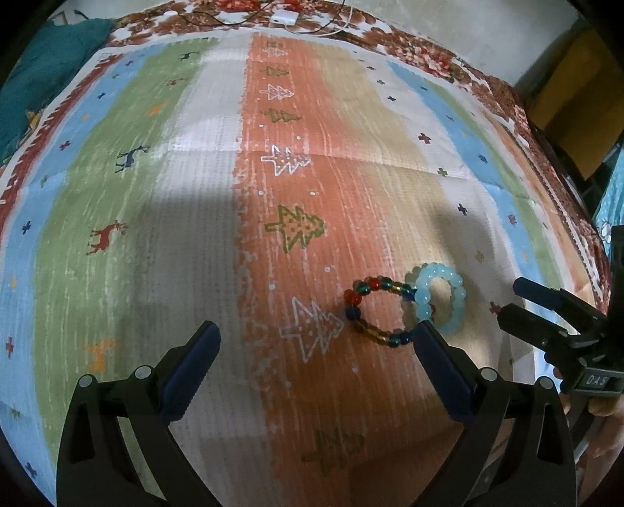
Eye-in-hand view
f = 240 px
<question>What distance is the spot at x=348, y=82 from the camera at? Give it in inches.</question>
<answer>I'd estimate 11.8 in.</answer>
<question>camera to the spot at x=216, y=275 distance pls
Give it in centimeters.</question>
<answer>Maybe 13.8 cm.</answer>
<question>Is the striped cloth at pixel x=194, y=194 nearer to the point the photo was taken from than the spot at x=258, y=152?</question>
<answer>yep</answer>
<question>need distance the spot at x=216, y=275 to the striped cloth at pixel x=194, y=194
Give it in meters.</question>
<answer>roughly 0.066 m</answer>
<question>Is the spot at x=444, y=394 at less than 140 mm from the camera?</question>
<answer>yep</answer>
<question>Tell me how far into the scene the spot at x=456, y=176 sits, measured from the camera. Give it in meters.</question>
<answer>Maybe 0.261 m.</answer>
